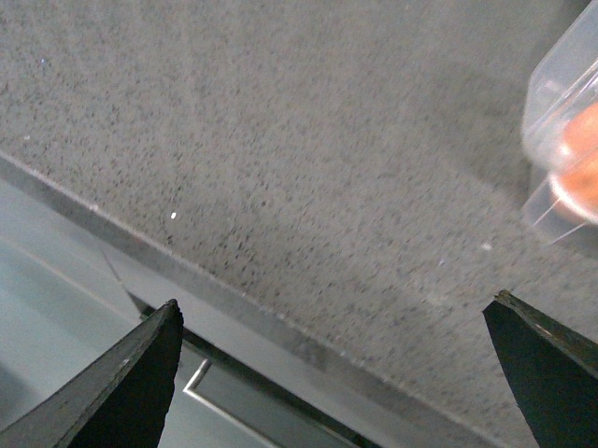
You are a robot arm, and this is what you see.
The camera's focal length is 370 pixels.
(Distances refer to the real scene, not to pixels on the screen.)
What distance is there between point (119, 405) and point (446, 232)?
20.1 cm

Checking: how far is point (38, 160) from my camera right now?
22.5 cm

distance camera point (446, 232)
22.5 cm

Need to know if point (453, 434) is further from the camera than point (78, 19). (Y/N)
N

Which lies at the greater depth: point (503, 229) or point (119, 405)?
point (503, 229)

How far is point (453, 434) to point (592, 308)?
11.1 cm

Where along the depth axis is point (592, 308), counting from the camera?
20.7 cm

